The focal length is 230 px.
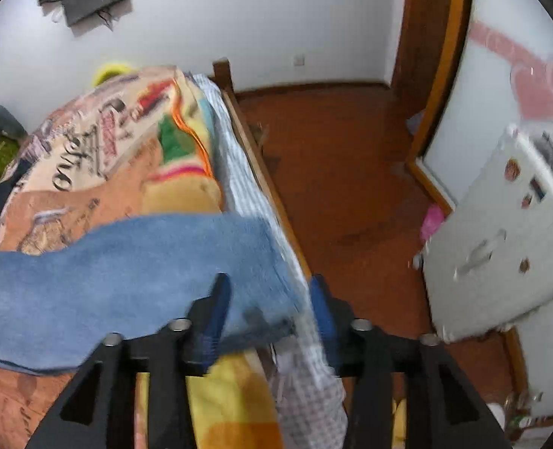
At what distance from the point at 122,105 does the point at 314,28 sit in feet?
4.657

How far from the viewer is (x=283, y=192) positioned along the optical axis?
0.997 metres

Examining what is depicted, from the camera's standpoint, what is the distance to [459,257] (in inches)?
20.56

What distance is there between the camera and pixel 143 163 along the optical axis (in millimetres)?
342

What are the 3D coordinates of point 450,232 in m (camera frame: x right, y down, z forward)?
(0.535, 0.024, 0.571)

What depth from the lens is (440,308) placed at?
58.0cm

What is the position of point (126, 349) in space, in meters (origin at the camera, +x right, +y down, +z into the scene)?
(-0.053, 0.045, 0.061)

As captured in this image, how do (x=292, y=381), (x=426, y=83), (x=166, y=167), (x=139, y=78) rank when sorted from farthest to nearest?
(x=426, y=83)
(x=139, y=78)
(x=166, y=167)
(x=292, y=381)

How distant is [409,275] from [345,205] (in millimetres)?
393

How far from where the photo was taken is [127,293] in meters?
0.134

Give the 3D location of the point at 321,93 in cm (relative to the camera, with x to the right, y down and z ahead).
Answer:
(35.1, -100.2, 155.9)

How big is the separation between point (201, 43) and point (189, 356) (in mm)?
1590

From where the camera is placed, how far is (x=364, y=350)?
6.5 cm

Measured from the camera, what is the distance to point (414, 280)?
75.2 cm

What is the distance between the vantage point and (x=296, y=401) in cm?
21.7

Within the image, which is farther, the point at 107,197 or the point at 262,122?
the point at 262,122

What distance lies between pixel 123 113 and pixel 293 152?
84.0cm

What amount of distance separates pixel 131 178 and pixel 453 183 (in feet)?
3.709

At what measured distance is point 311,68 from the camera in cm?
144.7

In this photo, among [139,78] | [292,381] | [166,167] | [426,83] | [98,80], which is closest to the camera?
[292,381]

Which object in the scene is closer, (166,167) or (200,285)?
(200,285)

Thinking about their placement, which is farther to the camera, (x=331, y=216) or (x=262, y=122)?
(x=262, y=122)

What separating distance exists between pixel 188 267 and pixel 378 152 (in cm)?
126.3
